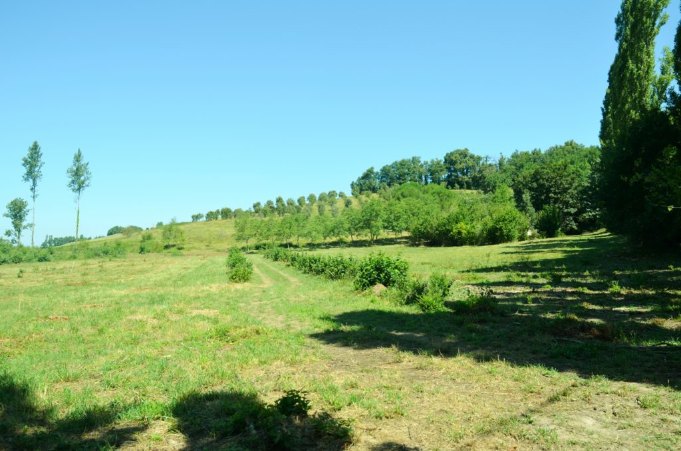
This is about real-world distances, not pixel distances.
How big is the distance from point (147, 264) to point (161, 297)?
39.1 m

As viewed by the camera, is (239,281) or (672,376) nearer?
(672,376)

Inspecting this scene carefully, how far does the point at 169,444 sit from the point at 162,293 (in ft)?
60.5

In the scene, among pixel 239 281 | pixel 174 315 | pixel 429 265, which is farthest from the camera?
pixel 429 265

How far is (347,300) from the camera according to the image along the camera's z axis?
56.1 ft

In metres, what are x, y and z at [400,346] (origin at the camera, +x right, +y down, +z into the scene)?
(1.47, 2.96, 9.36)

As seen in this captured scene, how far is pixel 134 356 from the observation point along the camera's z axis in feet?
29.9

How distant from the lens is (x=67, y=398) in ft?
21.2

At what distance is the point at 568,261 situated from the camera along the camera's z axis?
26297 mm

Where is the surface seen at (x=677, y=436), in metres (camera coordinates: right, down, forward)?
(3.96, 2.48, 4.51)

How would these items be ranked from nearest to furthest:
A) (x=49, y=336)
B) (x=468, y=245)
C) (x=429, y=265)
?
(x=49, y=336), (x=429, y=265), (x=468, y=245)

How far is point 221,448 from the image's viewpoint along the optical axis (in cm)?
477

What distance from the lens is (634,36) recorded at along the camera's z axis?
3200 centimetres

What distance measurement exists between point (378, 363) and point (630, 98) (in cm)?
3663

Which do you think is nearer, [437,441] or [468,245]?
[437,441]

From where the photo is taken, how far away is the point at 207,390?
22.3 ft

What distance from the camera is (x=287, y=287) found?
23.6 metres

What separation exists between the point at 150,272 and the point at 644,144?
143ft

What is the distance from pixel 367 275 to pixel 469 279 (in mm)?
6131

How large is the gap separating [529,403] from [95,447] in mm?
5962

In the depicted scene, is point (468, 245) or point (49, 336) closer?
point (49, 336)

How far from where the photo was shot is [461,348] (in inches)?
351

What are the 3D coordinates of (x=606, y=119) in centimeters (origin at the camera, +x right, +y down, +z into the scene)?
(2649, -1055, 3816)
